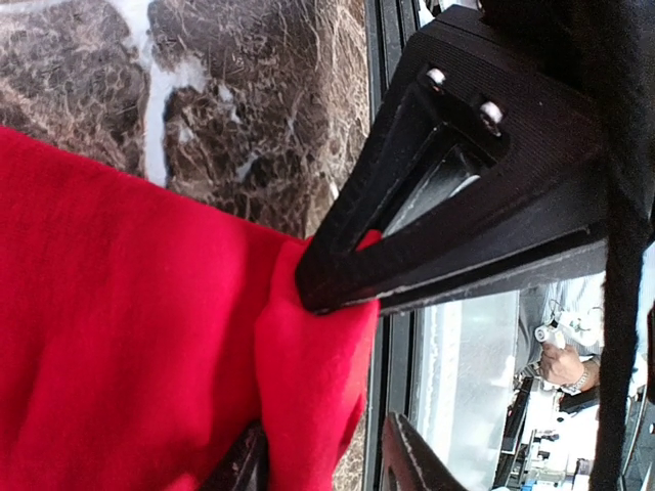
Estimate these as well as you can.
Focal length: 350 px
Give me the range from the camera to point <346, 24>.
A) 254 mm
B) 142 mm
B) 142 mm
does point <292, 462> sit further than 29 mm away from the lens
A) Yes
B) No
A) Yes
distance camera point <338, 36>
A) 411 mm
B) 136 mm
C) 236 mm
B) 136 mm
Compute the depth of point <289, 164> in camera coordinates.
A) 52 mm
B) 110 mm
B) 110 mm
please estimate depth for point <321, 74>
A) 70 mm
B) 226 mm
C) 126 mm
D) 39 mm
C) 126 mm
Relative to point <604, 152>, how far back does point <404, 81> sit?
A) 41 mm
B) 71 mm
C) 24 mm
A) 41 mm
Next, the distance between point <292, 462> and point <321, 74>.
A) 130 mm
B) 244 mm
A) 130 mm
